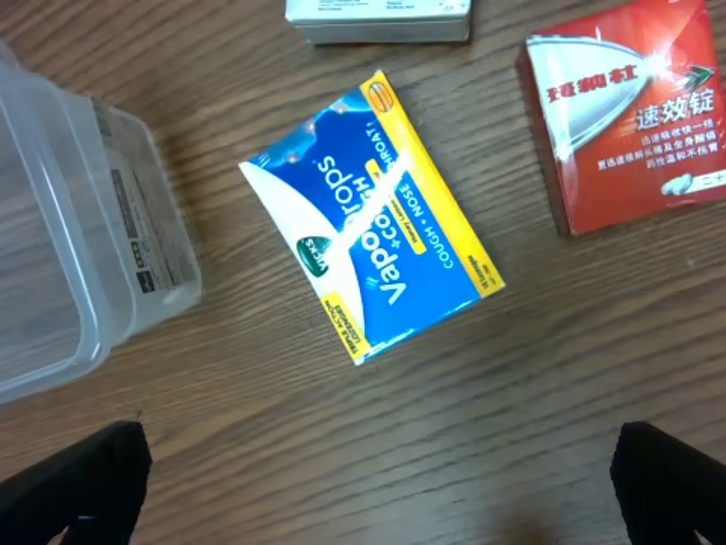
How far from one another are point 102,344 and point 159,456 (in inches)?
5.56

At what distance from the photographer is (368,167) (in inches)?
8.74

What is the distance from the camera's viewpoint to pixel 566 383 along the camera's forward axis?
0.812 feet

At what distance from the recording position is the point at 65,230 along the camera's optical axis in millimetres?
181

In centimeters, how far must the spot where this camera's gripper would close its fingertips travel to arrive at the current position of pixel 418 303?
13.6

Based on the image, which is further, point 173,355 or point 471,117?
point 173,355

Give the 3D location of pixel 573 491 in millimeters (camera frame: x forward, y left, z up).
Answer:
(254, -111, -115)

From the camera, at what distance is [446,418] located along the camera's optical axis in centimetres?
26.2

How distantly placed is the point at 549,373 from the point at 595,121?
124 millimetres

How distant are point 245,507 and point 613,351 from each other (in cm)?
22.5

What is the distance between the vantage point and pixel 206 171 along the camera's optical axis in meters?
0.271

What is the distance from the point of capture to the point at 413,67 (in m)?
0.243

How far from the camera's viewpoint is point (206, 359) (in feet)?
0.936

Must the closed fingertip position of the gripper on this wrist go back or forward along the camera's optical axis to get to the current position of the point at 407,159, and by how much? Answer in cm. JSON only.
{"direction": "forward", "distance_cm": 12.3}

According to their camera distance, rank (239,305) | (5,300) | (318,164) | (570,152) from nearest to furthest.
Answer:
(570,152) → (318,164) → (239,305) → (5,300)

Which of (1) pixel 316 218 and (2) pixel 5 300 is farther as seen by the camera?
(2) pixel 5 300

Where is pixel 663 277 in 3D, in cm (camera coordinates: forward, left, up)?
(23.3, -14.5, -0.3)

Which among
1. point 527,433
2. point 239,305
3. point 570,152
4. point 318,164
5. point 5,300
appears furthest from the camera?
point 5,300

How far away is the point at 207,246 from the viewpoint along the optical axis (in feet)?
0.907

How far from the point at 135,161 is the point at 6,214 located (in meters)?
0.120

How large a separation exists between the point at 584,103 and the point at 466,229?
0.071 m

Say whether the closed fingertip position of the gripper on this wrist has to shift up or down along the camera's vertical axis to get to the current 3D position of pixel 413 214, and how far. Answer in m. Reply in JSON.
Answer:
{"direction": "up", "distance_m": 0.061}

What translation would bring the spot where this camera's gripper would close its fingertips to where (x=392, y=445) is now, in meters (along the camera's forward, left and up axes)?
(0.175, -0.014, -0.061)

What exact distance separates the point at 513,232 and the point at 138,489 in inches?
7.89

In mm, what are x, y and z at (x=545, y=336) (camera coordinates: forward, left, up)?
(247, -93, -33)

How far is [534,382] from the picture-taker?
251mm

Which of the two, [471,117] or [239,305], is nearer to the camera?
[471,117]
